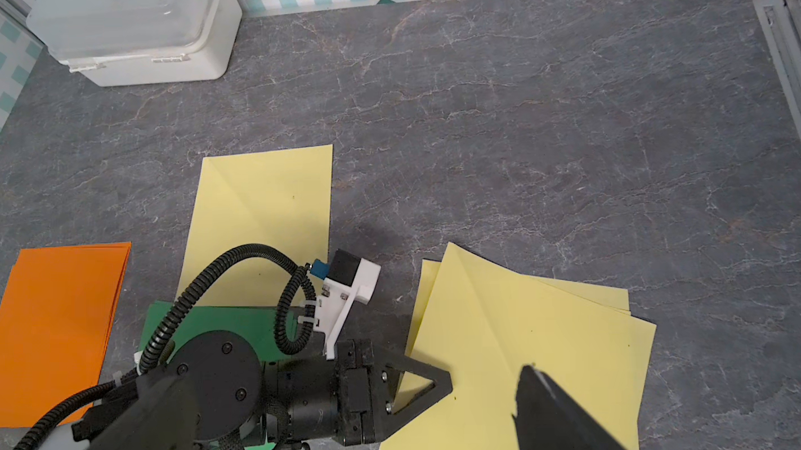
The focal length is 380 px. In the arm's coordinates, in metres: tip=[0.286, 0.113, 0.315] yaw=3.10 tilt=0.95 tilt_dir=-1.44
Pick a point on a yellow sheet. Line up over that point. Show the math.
Yellow sheet: pixel (264, 194)
Where the gripper would land: (423, 404)
Error right in the image ≈ -0.185 m
Error up in the image ≈ 0.223 m
Image right, in the arm's axes = (cos(yaw), sin(yaw)) = (cos(3.10), sin(3.10)) = (-0.999, 0.042)
Image up, in the arm's axes = (-sin(yaw), cos(yaw)) = (-0.042, -0.999)
Move = error right * image right + error up * image up = -0.185 * (-0.999, 0.042) + 0.223 * (-0.042, -0.999) = (0.175, -0.231) m
New position = tip + move = (0.286, 0.113) + (0.175, -0.231) = (0.461, -0.118) m
Length of the move = sqrt(0.175^2 + (-0.231)^2) = 0.290 m
Lined up to begin with (within 0.02 m)? 0.290 >= 0.02, so no
